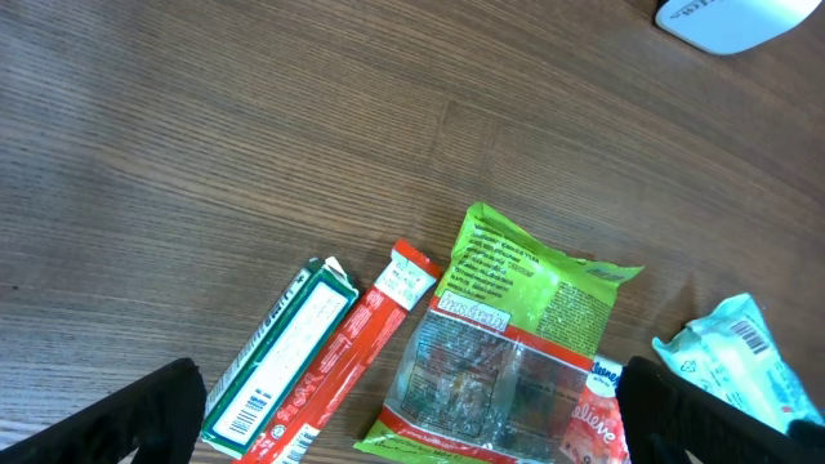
### For an observer opposite the camera and looking at it, does the barcode at (743,329) appear to the left of the packet at (496,361)?
yes

### If I rotate the picture 90 degrees clockwise, is the gripper below or above the barcode at (743,329)?
above

